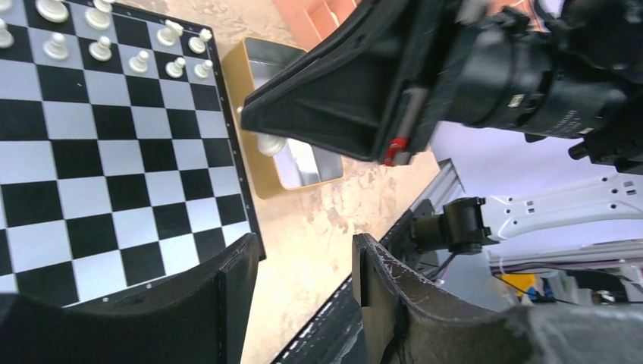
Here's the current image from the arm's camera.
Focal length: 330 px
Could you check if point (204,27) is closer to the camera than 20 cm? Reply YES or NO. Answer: NO
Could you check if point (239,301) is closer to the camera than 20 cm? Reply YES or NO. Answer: YES
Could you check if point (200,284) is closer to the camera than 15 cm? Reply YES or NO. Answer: YES
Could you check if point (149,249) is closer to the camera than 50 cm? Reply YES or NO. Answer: YES
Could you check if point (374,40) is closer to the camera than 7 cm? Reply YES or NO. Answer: NO
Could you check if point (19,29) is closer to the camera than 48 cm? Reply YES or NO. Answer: YES
